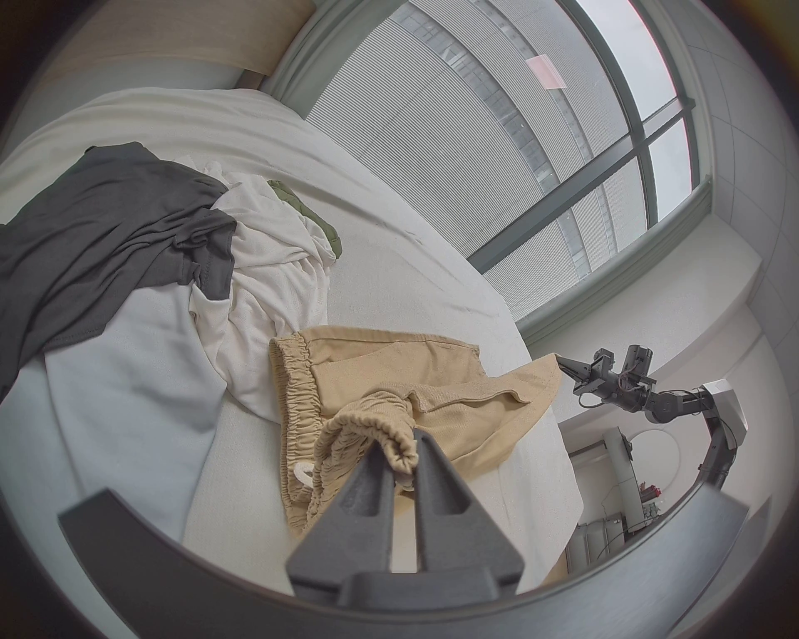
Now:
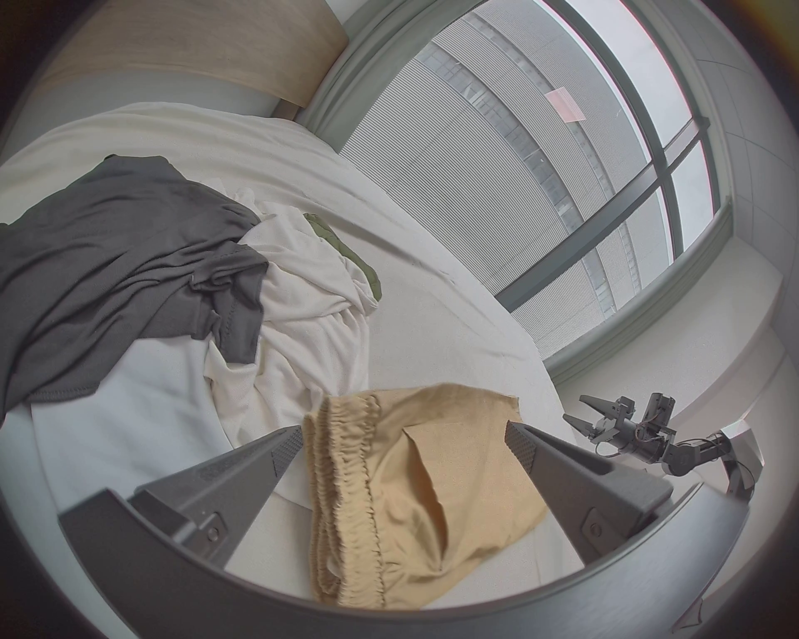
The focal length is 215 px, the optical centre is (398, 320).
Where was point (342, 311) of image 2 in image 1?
[301, 259]
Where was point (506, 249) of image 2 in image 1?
[478, 212]
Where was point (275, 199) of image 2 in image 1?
[241, 170]
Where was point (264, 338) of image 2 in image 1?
[236, 281]
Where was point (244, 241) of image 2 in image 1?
[215, 206]
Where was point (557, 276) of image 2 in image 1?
[527, 239]
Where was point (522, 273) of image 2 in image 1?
[494, 235]
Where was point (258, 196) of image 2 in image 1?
[225, 168]
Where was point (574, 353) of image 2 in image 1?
[546, 314]
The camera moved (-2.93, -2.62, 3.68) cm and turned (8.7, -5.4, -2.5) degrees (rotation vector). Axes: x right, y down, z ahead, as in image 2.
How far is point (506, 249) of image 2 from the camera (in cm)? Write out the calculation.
Same point in image 1: (478, 212)
Lens distortion: too large to triangulate
Depth ≈ 120.1 cm
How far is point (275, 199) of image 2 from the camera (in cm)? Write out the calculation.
Same point in image 1: (241, 170)
Lens distortion: too large to triangulate
Depth ≈ 27.8 cm
